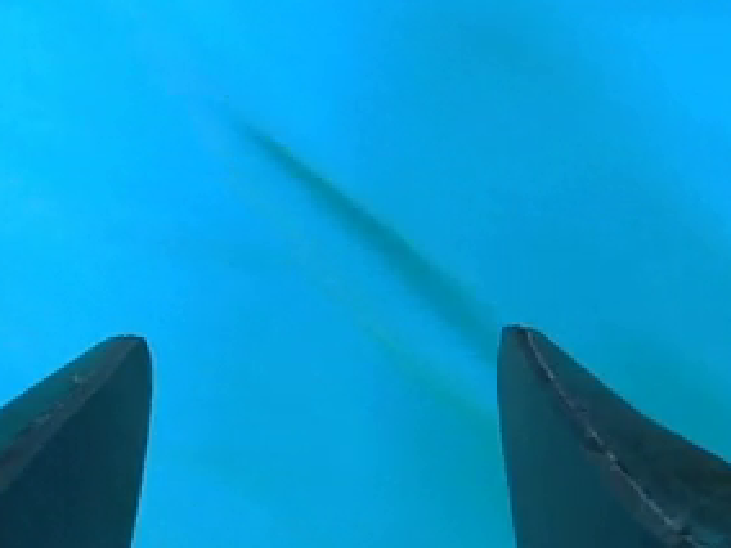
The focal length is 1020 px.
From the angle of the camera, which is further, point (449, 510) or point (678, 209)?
point (449, 510)

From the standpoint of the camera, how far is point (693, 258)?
21.7 cm

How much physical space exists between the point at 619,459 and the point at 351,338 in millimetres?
147

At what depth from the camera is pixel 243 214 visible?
9.54 inches

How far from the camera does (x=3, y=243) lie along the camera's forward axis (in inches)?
10.13

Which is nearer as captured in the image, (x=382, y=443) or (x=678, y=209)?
(x=678, y=209)

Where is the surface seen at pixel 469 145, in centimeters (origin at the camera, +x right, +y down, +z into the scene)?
(2.3, -2.9, 22.5)

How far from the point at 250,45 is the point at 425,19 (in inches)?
1.60

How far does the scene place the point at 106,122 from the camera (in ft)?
0.810

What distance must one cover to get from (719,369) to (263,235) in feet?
0.349

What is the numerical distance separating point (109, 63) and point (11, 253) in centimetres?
5.5

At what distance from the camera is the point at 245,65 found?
23.2cm

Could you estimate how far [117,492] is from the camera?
0.429ft

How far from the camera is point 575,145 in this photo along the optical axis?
0.220 m

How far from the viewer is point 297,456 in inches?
9.73

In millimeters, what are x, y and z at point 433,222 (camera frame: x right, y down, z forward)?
(15, -12, 229)

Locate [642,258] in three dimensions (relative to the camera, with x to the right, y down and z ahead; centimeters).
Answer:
(5.9, -0.3, 22.0)

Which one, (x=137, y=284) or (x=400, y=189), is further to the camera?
(x=137, y=284)

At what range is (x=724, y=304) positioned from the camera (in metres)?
0.217

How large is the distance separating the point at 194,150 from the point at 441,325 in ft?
0.236
